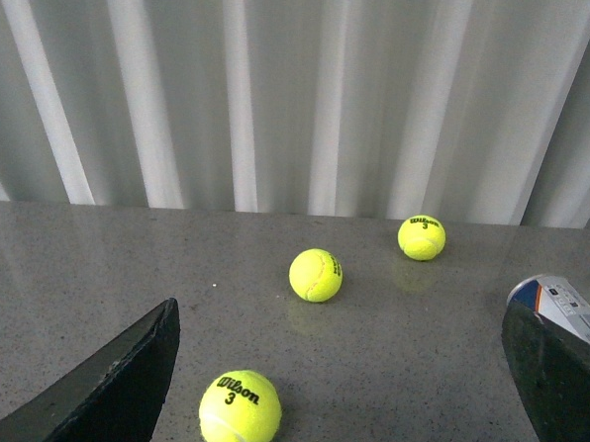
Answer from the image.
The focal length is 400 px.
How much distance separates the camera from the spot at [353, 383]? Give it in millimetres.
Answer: 399
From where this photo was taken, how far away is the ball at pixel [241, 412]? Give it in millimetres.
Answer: 302
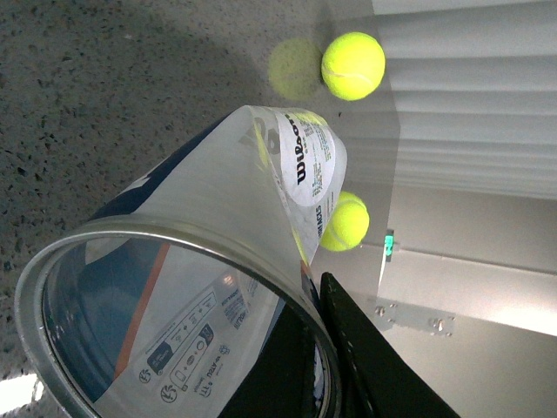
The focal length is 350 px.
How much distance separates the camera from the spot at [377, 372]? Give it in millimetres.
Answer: 64
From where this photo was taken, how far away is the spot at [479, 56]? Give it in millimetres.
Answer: 651
